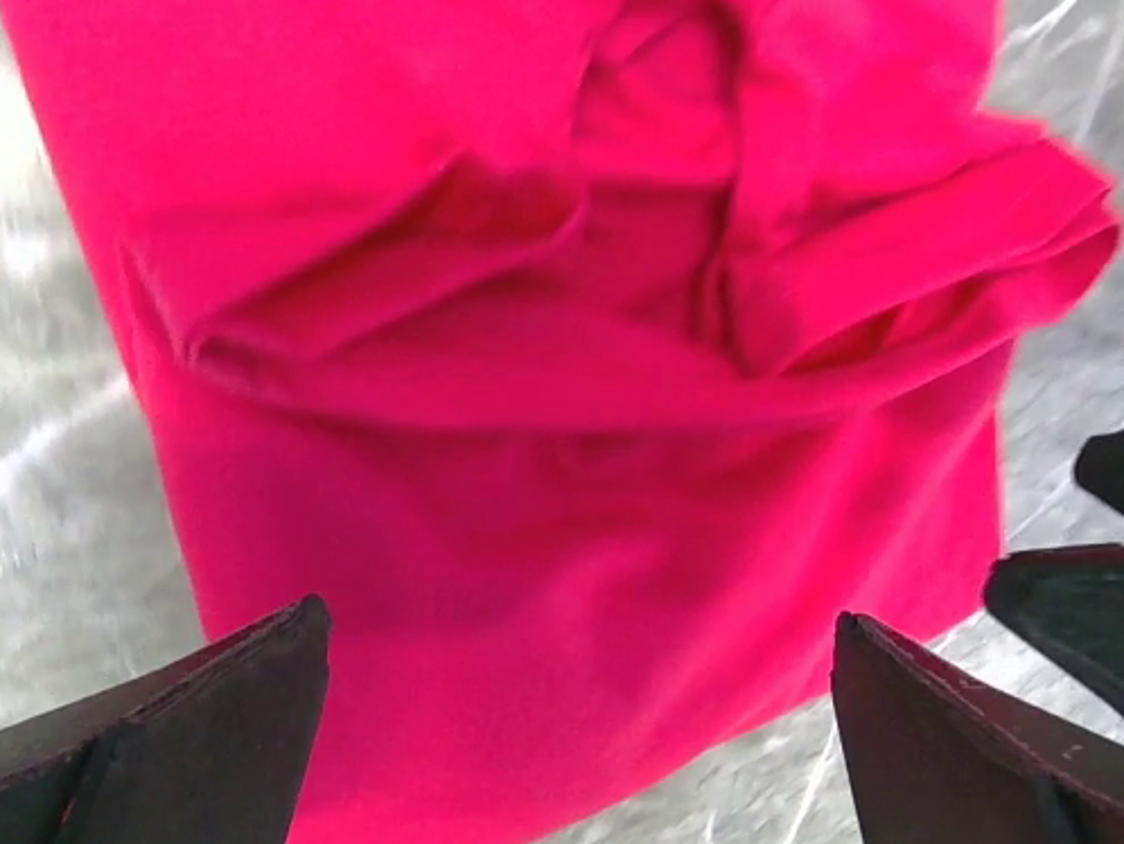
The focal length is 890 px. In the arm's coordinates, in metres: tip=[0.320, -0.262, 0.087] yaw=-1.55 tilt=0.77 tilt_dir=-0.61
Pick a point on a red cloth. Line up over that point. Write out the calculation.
Red cloth: pixel (567, 319)
Where the gripper would land: (472, 545)
Gap right in the picture ≈ 0.023 m
Gap up in the picture ≈ 0.048 m
Picture right, in the arm's axes = (cos(yaw), sin(yaw)) = (cos(-1.55), sin(-1.55)) = (0.021, -1.000)
Picture up, in the arm's axes = (-sin(yaw), cos(yaw)) = (1.000, 0.021)
Move = gap right · picture right + gap up · picture up = 0.023 · (0.021, -1.000) + 0.048 · (1.000, 0.021) = (0.048, -0.022) m
Goal = tip + move = (0.320, -0.262) + (0.048, -0.022) = (0.368, -0.284) m
Length of the move = √(0.048² + (-0.022)²) = 0.053 m
Lined up already (within 0.02 m)? 0.053 ≥ 0.02, so no
